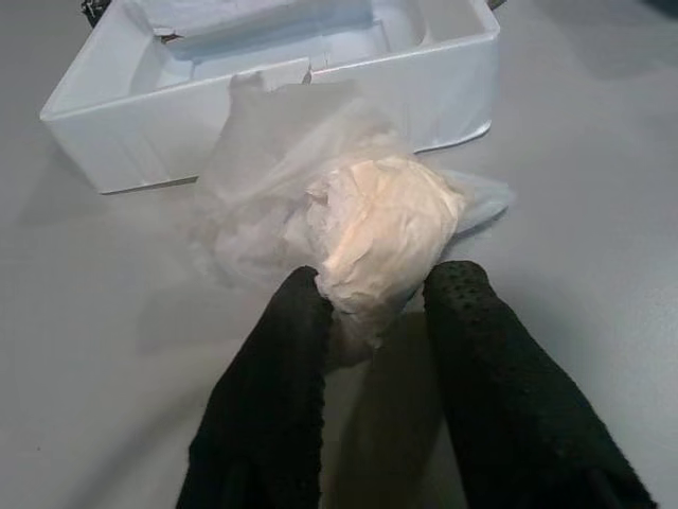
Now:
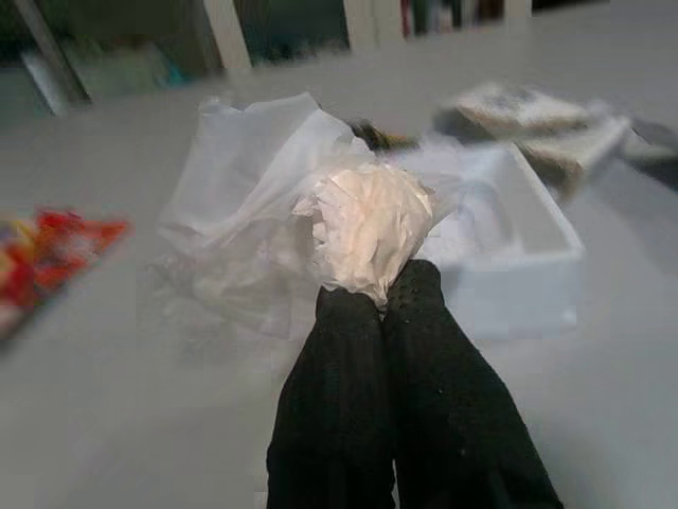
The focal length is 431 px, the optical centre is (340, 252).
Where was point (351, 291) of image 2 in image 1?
moved
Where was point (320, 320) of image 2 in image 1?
on the gripper
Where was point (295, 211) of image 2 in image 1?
moved
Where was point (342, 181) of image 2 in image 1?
moved
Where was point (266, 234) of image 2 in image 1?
moved
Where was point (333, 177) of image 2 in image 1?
moved
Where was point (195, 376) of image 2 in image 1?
[40, 232]
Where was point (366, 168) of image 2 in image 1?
moved
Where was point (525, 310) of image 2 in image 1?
[431, 116]
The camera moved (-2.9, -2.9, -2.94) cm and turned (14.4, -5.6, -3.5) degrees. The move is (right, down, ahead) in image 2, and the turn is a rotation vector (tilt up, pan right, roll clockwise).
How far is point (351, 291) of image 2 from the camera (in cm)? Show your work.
In image 1: it moved, so can't triangulate
Estimated depth ≈ 8.7 cm
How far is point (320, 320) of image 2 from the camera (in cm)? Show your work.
In image 1: it moves with the camera, so can't triangulate
Estimated depth ≈ 7.9 cm
